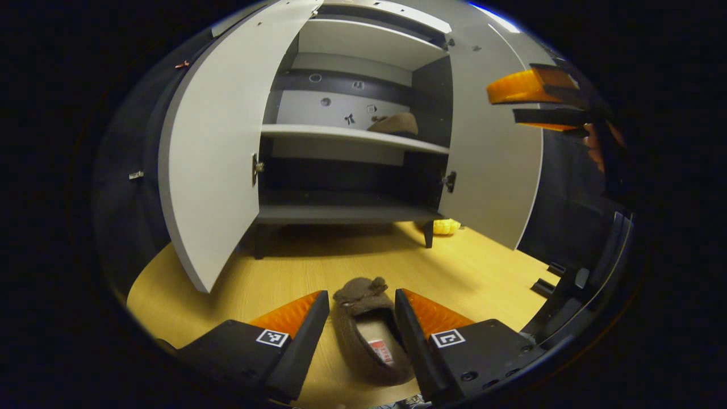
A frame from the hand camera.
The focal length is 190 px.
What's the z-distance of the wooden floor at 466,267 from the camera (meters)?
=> 0.416 metres
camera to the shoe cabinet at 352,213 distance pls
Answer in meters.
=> 0.439 metres
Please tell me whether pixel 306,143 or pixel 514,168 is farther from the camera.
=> Pixel 306,143
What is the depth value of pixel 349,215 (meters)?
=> 0.425 metres
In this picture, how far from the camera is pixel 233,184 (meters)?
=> 0.199 metres
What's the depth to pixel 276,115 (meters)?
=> 0.488 metres
